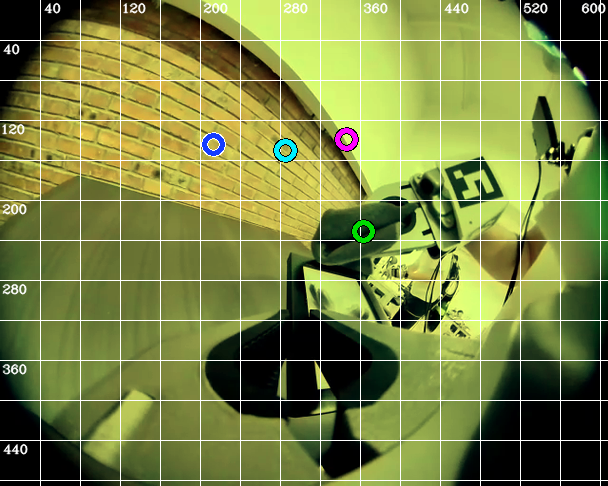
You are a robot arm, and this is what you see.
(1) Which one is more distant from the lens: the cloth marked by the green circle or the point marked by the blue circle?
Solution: point marked by the blue circle
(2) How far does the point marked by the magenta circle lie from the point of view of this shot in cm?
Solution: 69.9
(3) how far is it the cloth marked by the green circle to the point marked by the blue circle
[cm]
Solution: 64.9
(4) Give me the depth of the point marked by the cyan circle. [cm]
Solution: 67.6
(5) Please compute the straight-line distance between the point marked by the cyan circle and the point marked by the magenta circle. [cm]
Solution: 35.6
